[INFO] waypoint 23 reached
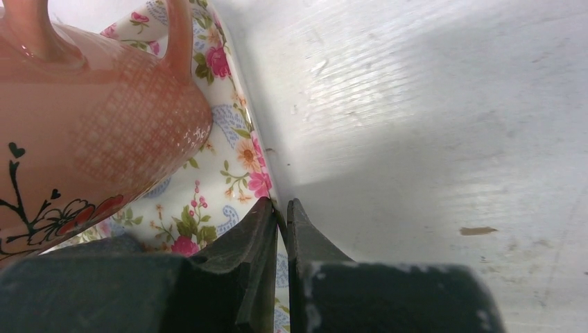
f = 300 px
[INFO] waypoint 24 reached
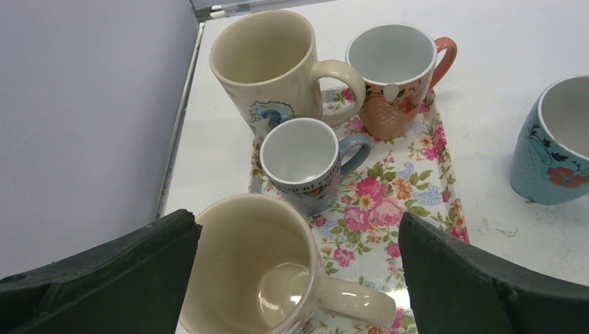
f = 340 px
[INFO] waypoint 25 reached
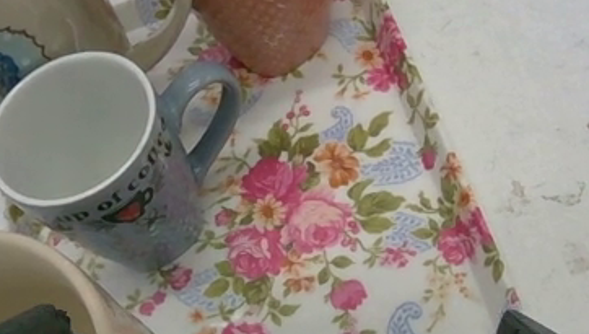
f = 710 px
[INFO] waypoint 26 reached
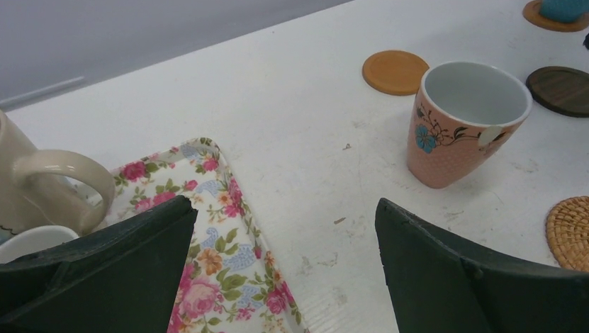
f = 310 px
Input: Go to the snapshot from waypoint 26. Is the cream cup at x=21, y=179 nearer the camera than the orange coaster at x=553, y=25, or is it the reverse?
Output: Closer: the cream cup
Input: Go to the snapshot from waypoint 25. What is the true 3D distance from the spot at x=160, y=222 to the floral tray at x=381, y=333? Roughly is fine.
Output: Straight line: 10 cm.
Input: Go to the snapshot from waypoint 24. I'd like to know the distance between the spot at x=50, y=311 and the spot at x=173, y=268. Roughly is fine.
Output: ~6 cm
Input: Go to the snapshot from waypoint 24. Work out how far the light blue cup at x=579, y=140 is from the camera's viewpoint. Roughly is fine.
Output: It's about 29 cm away.
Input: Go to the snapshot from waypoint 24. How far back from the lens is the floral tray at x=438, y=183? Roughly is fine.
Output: 34 cm.
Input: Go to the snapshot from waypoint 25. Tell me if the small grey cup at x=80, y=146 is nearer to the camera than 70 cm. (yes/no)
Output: Yes
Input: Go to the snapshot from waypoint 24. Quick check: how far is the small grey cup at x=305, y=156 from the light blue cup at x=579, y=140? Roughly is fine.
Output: Estimated: 24 cm.
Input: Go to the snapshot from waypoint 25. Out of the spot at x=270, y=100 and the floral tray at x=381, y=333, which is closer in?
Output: The floral tray at x=381, y=333 is the nearer one.
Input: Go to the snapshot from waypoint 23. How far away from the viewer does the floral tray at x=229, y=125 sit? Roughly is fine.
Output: Close to 15 cm.
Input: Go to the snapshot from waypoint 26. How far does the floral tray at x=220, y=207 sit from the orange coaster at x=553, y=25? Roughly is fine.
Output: Around 55 cm.
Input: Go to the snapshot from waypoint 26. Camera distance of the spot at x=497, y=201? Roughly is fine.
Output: I'd estimate 30 cm.
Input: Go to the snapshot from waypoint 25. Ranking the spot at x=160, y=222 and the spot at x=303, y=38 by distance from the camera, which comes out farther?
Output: The farther one is the spot at x=303, y=38.
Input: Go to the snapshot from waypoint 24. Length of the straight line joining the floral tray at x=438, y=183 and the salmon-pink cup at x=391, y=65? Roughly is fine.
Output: I get 13 cm.
